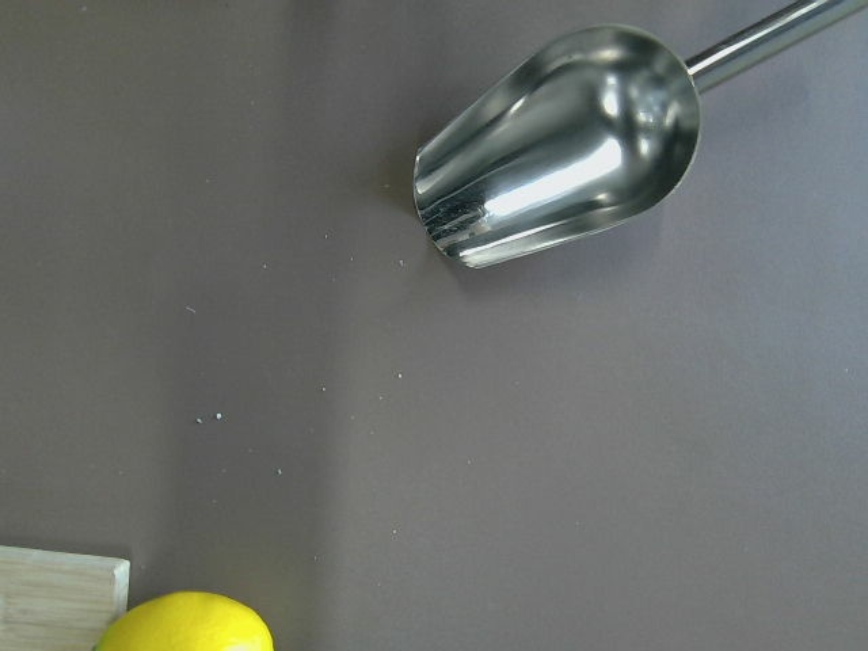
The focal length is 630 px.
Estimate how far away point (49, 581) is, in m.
0.341
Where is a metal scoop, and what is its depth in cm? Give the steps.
Pixel: (583, 136)
Endpoints: (589, 29), (684, 171)
Span in pixels = √((684 - 589)² + (171 - 29)²) = 171 px
True span ≈ 8.5 cm
Distance = focal length · true span / span in pixels = 630 · 8.5 / 171 = 31.3 cm
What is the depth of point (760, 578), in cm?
35.7
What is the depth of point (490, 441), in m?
0.352
